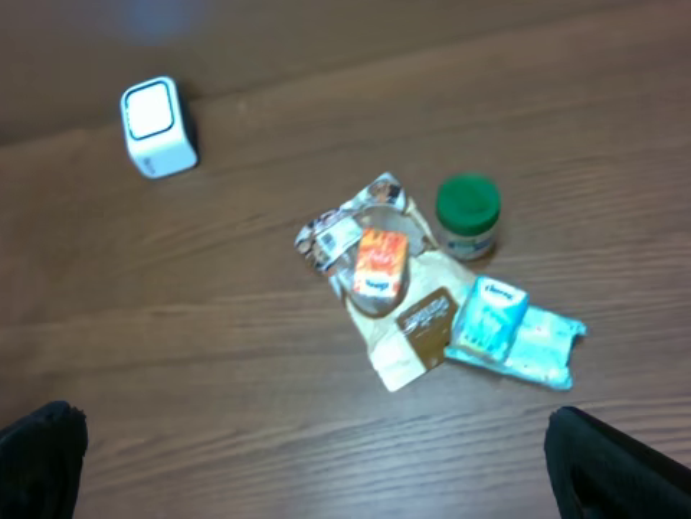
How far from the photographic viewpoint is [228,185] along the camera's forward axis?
680mm

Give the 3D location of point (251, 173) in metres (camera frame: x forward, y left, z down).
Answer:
(0.678, 0.138, -0.125)

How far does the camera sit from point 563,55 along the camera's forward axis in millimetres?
650

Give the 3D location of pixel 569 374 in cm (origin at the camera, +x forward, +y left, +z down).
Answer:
(47.3, -22.2, 11.3)

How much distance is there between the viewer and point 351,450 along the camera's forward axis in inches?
19.10

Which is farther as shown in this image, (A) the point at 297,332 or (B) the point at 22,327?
(B) the point at 22,327

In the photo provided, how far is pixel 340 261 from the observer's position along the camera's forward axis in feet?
1.817

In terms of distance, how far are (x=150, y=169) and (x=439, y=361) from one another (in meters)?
0.504

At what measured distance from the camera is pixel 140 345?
0.593 meters

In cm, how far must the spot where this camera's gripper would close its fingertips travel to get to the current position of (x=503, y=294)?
39.7

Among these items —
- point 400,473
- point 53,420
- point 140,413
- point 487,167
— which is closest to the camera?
point 53,420

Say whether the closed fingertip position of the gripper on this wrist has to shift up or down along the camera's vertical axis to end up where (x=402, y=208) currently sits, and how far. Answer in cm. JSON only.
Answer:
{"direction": "up", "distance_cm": 9.7}

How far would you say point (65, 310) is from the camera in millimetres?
642

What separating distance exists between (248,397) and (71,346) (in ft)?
0.904

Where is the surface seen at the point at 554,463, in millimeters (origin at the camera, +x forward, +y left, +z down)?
(94, -41, 40)

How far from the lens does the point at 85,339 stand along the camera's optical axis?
61.4cm

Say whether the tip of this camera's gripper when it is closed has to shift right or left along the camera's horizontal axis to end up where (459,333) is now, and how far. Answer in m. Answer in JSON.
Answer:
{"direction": "right", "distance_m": 0.116}

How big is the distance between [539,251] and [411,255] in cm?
14.5

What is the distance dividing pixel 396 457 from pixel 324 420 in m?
0.084

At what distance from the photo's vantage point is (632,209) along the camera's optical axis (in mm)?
533

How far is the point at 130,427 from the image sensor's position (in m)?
0.547

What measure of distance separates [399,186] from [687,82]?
378 mm

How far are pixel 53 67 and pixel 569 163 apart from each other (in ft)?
2.549

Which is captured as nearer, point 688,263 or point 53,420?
point 53,420

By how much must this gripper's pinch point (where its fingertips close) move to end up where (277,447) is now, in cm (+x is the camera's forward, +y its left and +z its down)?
(40.7, 7.0, 16.9)

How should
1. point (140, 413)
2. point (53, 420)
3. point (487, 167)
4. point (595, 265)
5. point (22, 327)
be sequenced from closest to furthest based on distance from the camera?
point (53, 420) < point (595, 265) < point (140, 413) < point (487, 167) < point (22, 327)

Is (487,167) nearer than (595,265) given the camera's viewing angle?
No
